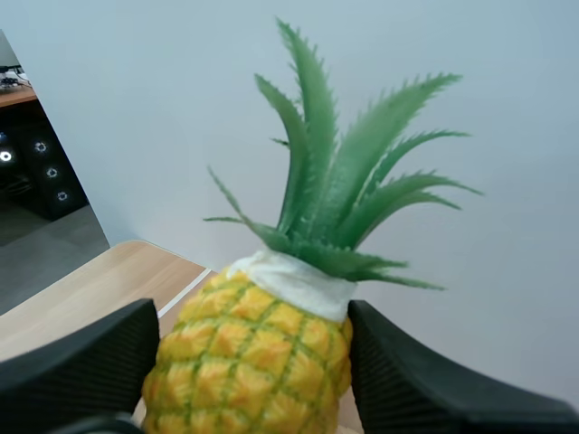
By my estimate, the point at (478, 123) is 29 centimetres from the camera.
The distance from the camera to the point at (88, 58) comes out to 51 centimetres.
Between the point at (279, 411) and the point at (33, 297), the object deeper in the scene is the point at (33, 297).
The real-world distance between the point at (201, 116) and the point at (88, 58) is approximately 22 centimetres.
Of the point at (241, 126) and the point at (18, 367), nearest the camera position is the point at (18, 367).
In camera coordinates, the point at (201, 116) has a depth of 45 centimetres.
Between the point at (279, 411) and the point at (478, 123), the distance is 29 centimetres.
